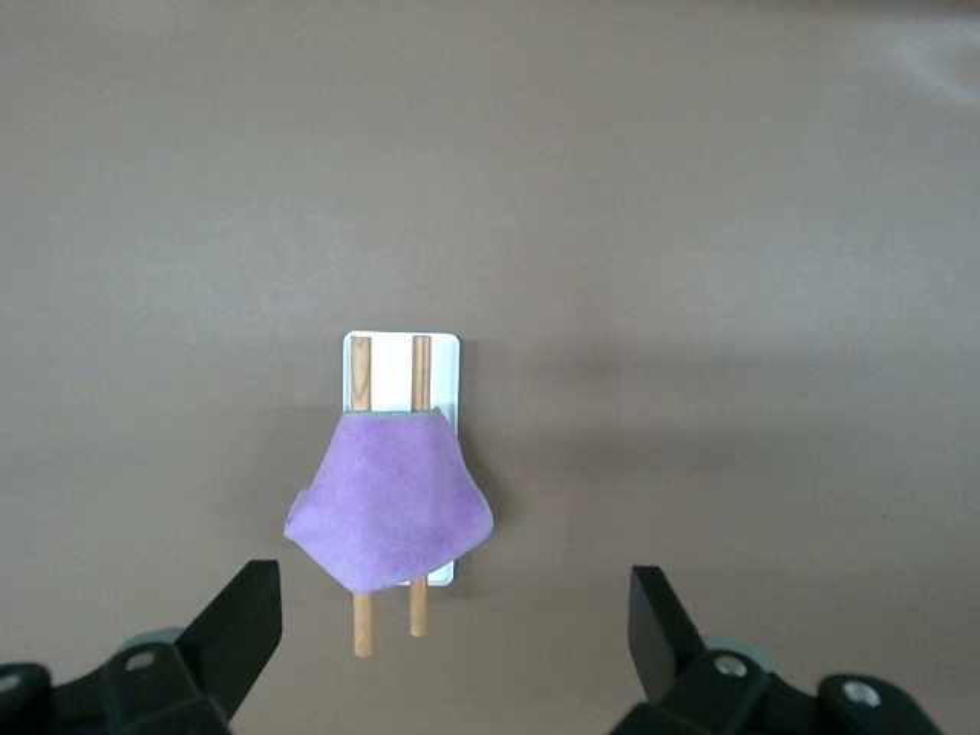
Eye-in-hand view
how much do we shift the wrist sideways to center the fingers on the towel at (389, 515) -> 67 mm to the left
How far forward is the towel at (389, 515), measured from the fingertips along where the gripper points? -> 266 mm
